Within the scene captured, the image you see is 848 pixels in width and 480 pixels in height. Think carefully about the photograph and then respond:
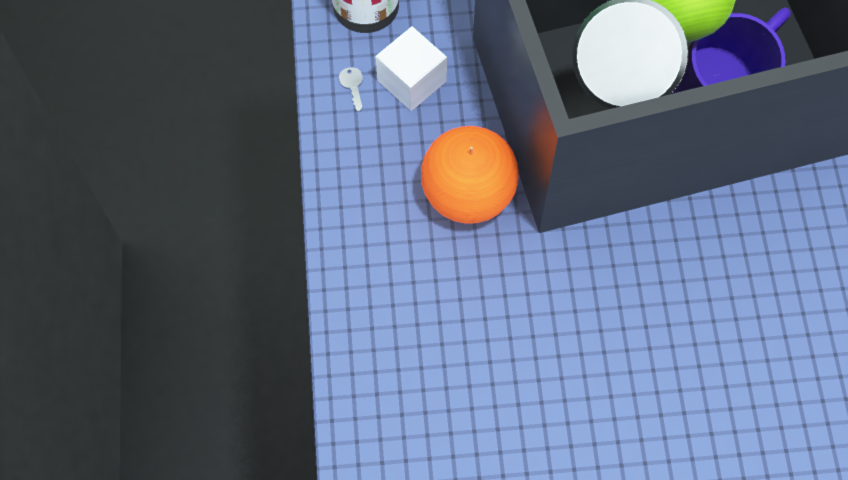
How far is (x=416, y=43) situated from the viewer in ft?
3.515

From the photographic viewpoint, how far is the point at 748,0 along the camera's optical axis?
1135 millimetres

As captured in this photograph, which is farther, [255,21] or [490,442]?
[255,21]

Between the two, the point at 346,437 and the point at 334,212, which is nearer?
the point at 346,437

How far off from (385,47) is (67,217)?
1.961 ft

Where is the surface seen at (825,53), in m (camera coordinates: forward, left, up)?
(1.086, -0.351, 0.163)

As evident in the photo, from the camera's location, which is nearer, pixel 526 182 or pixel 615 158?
pixel 615 158

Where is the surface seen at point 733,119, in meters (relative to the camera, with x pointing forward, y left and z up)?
(0.944, -0.235, 0.092)

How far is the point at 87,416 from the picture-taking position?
1552 mm

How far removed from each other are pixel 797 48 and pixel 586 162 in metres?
0.295

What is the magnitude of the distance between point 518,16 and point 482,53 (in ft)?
0.542

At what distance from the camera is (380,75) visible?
1091 mm

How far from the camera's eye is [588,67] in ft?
3.050

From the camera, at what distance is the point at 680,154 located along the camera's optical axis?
977 mm

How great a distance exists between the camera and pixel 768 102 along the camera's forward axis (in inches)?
36.76

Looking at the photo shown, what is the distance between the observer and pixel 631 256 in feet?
3.405

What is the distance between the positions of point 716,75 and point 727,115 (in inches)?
5.78
